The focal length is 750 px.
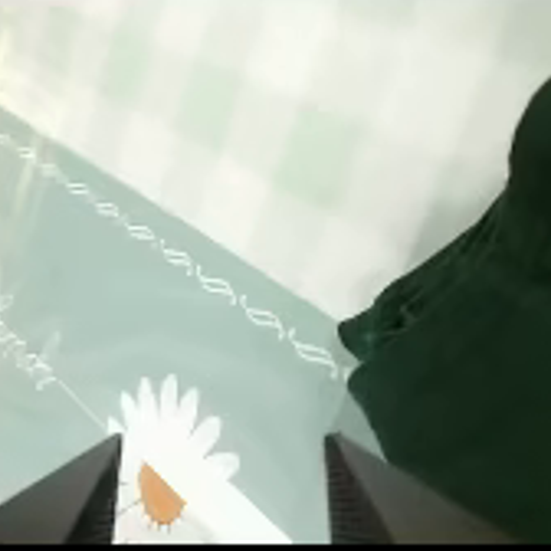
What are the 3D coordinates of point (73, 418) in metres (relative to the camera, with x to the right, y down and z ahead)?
(-0.125, 0.088, 0.454)

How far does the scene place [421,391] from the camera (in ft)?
0.923

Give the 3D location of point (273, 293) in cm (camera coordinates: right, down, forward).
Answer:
(-0.1, 0.8, 34.8)

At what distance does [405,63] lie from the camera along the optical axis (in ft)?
1.010

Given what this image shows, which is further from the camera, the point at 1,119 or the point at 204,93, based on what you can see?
the point at 1,119

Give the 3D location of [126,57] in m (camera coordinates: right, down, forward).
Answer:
(-0.086, -0.125, 0.433)

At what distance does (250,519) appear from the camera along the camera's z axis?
35.1 centimetres

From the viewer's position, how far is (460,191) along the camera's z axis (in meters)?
0.289

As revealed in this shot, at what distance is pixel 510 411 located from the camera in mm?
261

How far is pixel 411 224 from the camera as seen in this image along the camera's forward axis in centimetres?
30.2

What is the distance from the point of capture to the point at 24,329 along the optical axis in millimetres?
498

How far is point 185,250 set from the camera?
0.391 metres

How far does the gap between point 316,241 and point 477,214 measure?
0.075 meters

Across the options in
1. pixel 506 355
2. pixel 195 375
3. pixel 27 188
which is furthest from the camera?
pixel 27 188

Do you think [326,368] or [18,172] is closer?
[326,368]

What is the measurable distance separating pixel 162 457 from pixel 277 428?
0.280 ft

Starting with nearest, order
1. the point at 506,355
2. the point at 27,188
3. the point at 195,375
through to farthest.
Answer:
the point at 506,355 → the point at 195,375 → the point at 27,188

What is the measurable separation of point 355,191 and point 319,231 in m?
0.024

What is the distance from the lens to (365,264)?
0.315 m

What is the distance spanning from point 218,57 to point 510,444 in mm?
233

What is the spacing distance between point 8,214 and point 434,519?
446mm

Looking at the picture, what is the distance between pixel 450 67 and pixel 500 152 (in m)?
0.040

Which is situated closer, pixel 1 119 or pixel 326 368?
pixel 326 368
